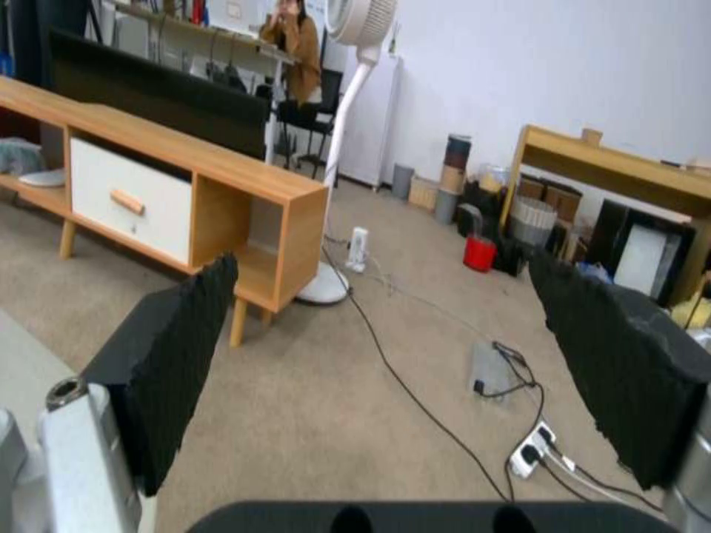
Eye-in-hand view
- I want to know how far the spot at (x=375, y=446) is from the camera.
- 93.4 centimetres
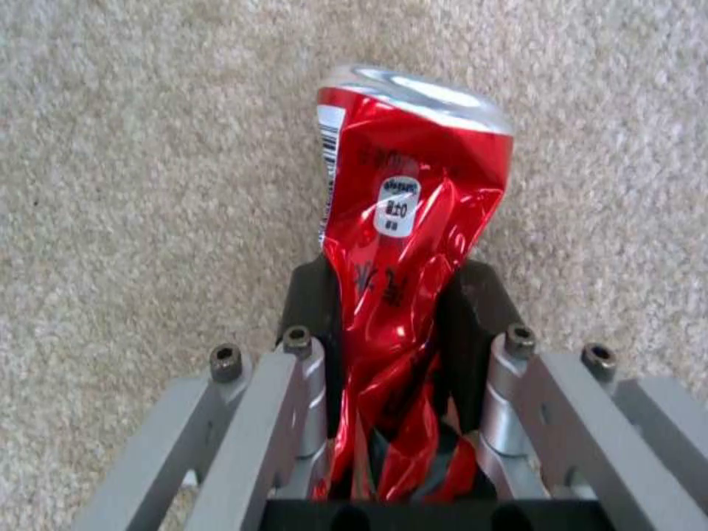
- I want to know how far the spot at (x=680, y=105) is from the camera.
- 12.0 centimetres
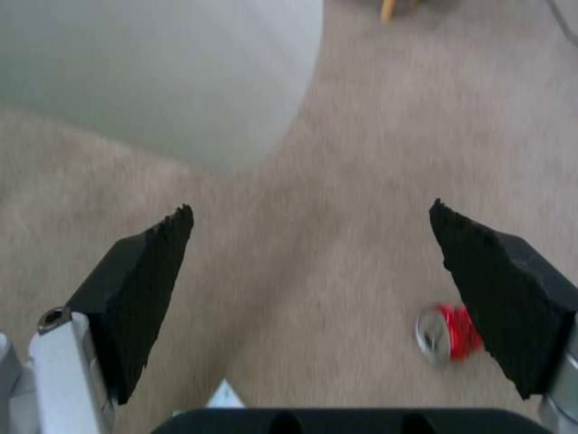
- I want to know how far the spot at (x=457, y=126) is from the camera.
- 65.2 centimetres
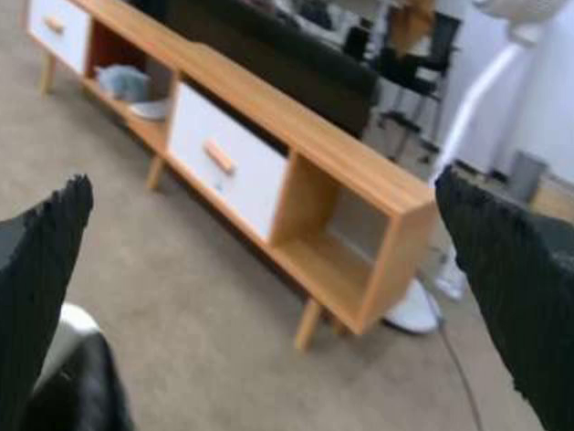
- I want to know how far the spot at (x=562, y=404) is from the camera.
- 9.4 centimetres
